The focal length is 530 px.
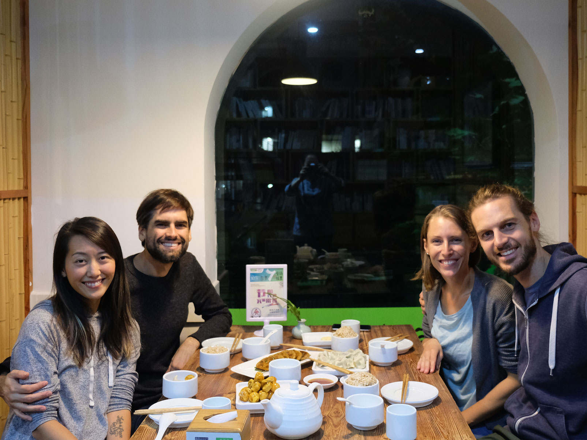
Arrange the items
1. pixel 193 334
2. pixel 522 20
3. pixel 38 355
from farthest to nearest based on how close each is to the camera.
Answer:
pixel 522 20
pixel 193 334
pixel 38 355

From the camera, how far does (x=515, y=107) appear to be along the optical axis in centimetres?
360

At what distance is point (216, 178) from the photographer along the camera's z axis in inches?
141

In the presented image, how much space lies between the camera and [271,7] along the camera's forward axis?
3.28m

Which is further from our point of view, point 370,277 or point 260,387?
point 370,277

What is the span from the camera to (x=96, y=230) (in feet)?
6.17

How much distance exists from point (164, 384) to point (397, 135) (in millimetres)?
2413

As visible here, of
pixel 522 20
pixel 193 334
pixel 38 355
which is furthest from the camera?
pixel 522 20

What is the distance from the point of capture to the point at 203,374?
206cm

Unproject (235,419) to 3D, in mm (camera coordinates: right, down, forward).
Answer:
(-164, 567, 1503)

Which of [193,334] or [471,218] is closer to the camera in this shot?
[471,218]

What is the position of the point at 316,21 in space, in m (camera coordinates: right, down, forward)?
(0.16, -1.33, 3.54)

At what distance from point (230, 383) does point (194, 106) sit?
1891 millimetres

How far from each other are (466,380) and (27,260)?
257 cm

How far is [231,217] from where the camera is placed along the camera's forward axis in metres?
3.61

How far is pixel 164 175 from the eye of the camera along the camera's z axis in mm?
3274

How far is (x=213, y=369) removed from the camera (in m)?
2.06

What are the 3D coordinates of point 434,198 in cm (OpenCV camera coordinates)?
(98, -15, 362)

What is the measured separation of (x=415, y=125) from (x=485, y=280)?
1.65 metres

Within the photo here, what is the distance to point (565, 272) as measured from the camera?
1743 mm

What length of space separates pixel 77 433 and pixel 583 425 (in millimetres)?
1668

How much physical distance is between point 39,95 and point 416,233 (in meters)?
2.57
